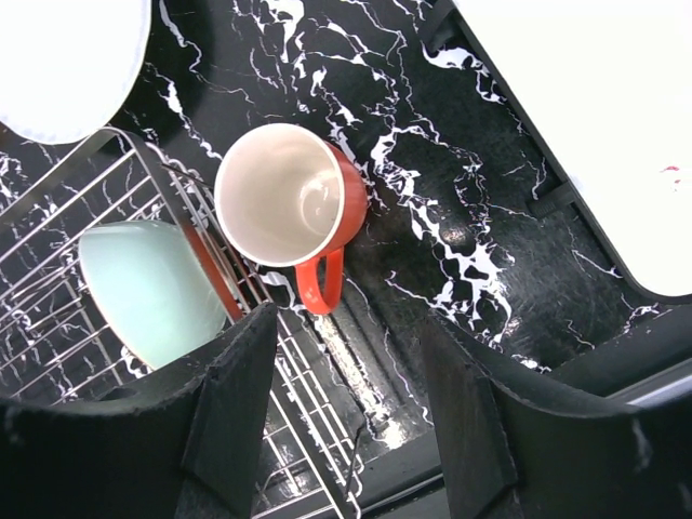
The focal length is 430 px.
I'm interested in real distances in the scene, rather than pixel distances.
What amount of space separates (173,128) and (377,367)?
0.905 feet

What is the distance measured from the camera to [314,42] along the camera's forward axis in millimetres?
336

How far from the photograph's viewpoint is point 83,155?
0.403 metres

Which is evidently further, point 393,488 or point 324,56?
point 393,488

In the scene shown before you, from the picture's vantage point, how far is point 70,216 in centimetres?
41.8

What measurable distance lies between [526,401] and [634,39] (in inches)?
9.38

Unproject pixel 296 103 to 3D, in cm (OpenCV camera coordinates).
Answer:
(-4.4, -13.1, 34.4)

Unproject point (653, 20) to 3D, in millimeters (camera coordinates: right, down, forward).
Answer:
(153, -123, 211)

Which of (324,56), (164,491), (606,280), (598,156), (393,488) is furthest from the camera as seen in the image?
(393,488)

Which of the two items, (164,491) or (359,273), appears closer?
(164,491)

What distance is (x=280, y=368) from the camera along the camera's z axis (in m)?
0.364

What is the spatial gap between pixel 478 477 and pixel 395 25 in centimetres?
32.4

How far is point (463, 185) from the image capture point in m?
0.314

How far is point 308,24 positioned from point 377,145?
11.4cm

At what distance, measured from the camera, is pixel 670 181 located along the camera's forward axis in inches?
9.16

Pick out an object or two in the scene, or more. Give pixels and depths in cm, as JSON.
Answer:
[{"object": "mug", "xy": [290, 196], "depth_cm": 33.0}, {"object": "green bowl", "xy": [150, 285], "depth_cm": 24.7}]

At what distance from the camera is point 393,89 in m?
0.322

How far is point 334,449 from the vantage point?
1.186 ft
